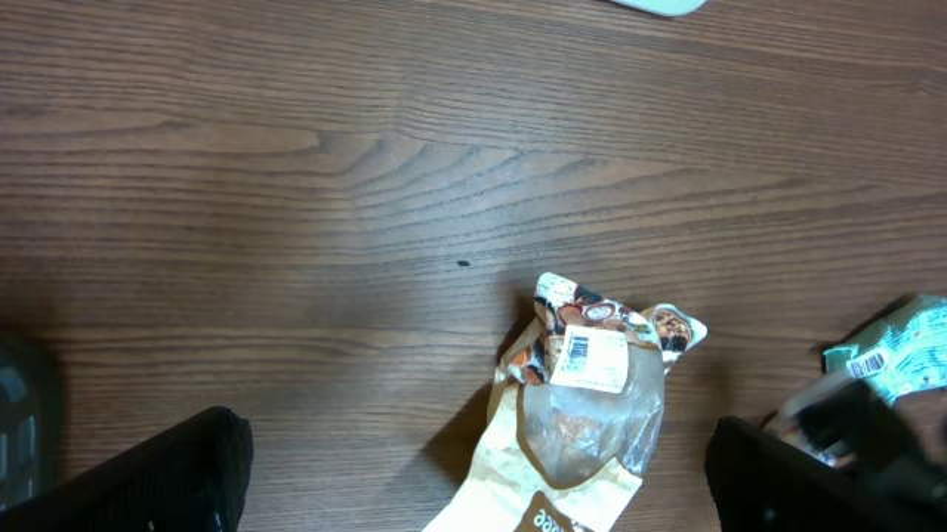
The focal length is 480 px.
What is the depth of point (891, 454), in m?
0.255
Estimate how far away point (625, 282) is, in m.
0.350
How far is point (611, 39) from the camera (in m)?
0.338
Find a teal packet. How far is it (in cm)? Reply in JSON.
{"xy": [892, 355], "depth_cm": 37.7}
